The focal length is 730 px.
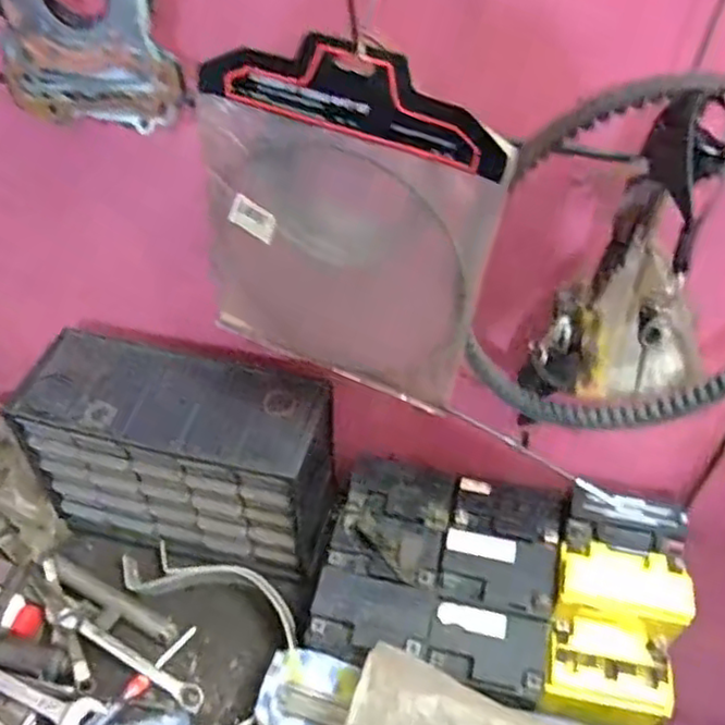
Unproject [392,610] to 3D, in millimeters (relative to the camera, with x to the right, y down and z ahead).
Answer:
(28, 230, 675)

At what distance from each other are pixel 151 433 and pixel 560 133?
45.3 cm

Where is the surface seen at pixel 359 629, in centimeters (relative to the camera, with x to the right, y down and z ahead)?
(-0.2, 24.4, 66.2)

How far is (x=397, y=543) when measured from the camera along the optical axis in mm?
702

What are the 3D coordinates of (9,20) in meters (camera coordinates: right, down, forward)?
(-0.231, -0.223, 0.474)

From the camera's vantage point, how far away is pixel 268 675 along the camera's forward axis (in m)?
0.672

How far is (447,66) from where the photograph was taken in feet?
1.704

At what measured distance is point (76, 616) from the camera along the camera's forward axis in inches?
28.50

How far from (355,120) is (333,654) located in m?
0.484

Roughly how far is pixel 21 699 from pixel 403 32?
2.232 feet

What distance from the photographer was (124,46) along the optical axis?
471 millimetres

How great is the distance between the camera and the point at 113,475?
73.3 cm

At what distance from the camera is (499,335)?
2.168 ft

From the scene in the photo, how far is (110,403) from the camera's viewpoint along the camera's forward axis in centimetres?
70.8

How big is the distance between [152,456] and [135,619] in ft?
0.610

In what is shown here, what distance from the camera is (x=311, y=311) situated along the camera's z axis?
578 mm

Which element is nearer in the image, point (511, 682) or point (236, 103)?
point (236, 103)

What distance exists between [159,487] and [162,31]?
42.3 centimetres

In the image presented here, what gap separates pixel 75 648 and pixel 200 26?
22.85 inches

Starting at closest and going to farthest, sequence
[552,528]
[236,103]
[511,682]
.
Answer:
1. [236,103]
2. [511,682]
3. [552,528]

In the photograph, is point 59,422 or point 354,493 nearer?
point 59,422

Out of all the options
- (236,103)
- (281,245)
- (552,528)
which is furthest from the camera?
(552,528)

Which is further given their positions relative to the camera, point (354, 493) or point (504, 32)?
point (354, 493)
